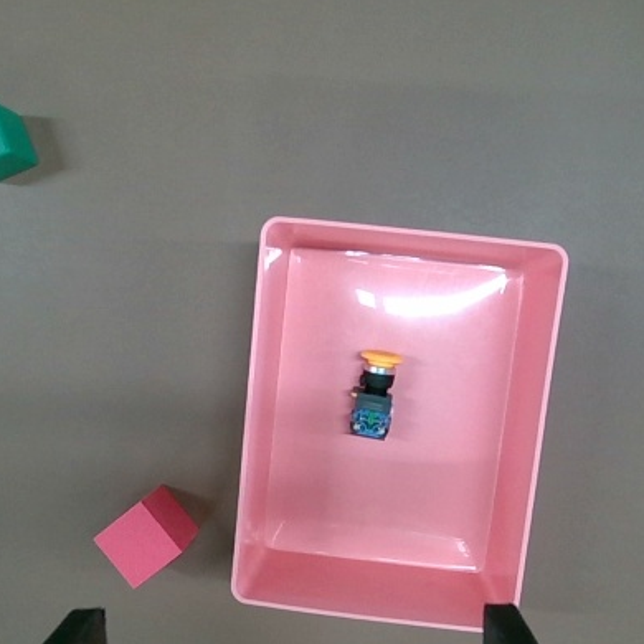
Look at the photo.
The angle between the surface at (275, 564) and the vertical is 4°.
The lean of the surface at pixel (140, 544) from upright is 87°.
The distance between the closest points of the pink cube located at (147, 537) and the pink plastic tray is 5.6 cm.
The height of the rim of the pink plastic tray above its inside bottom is 9.5 cm.
